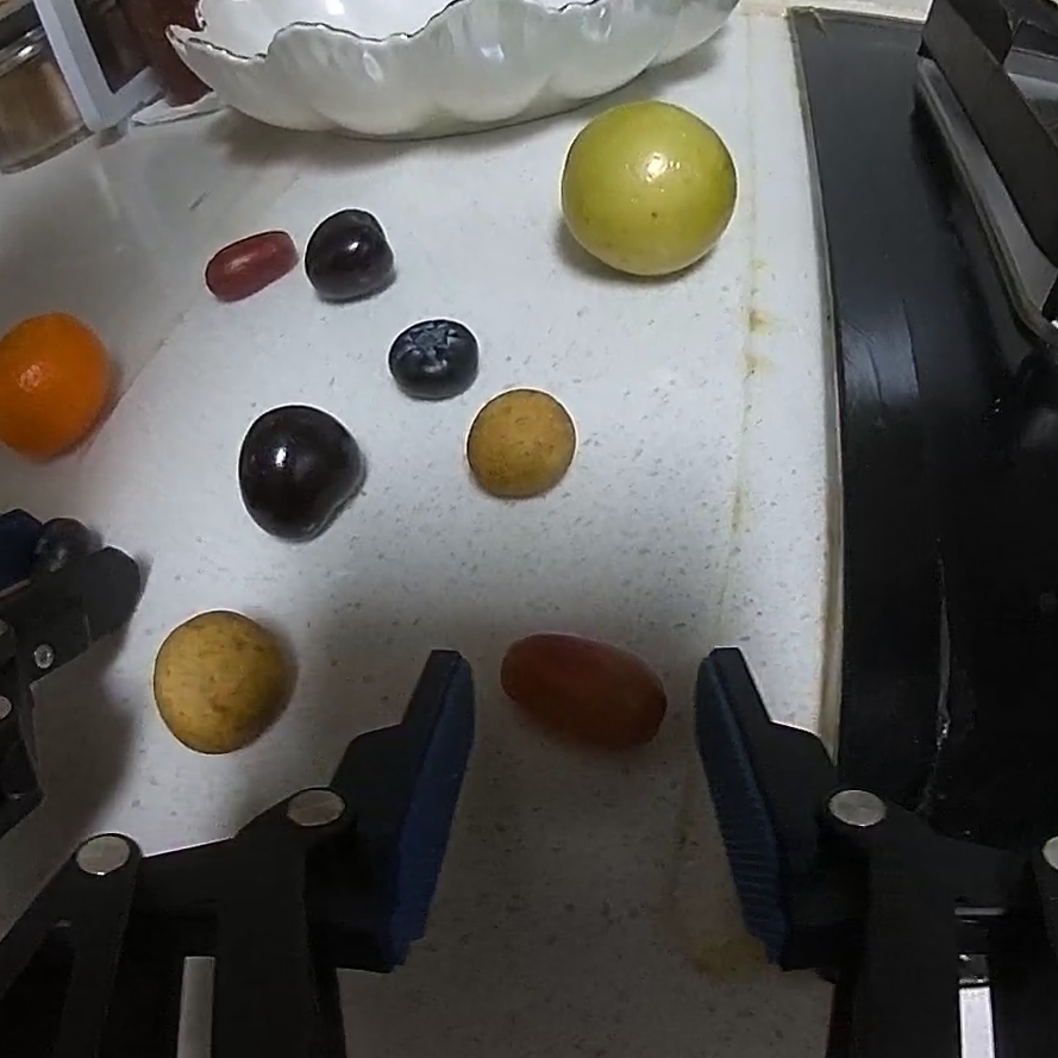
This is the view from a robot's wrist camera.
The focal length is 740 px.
<question>If the items were numbered upward starting from the bottom of the picture, which of the green fruit at (x=649, y=187) or the brownish fruit at (x=589, y=692) gets the larger number?
A. the brownish fruit
B. the green fruit</question>
<answer>B.</answer>
<question>Would a stick that only spans the distance from the camera to the brownish fruit at (x=589, y=692) be long enough to touch the green fruit at (x=649, y=187) from the camera?
A. no
B. yes</question>
<answer>A.</answer>
